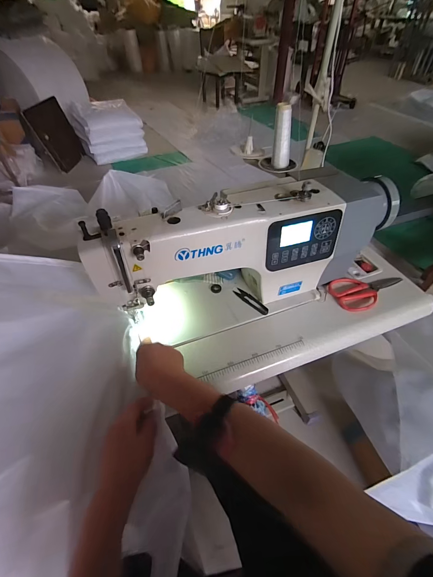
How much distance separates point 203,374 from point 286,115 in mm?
737

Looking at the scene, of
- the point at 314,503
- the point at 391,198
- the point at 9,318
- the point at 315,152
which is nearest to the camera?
the point at 314,503

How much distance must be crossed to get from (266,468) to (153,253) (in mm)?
326

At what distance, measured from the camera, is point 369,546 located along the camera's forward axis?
0.25 m

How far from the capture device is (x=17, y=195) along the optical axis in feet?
4.86

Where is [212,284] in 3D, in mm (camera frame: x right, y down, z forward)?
(-10, -9, 662)

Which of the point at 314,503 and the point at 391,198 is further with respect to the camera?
the point at 391,198

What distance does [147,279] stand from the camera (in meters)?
0.47

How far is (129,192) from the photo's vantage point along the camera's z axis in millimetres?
1176

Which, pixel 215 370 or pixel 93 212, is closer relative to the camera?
pixel 215 370

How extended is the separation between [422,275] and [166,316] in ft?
5.41

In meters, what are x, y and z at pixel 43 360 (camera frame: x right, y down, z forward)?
(-0.281, 0.117, 0.450)

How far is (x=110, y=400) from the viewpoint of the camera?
454 mm

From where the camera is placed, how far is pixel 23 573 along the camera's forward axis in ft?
1.15

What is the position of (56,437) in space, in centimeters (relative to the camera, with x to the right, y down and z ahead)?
(-22.6, 21.1, 39.2)

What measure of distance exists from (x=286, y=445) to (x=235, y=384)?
0.662 feet

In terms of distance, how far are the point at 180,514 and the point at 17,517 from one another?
0.671 feet

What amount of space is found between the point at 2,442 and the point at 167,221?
0.38 meters

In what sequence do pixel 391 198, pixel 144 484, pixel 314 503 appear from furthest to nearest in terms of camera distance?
1. pixel 391 198
2. pixel 144 484
3. pixel 314 503

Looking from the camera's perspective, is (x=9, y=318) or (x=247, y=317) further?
(x=247, y=317)

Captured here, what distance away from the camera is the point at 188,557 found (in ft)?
2.92

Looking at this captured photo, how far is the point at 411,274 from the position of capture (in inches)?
67.05

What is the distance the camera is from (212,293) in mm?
649
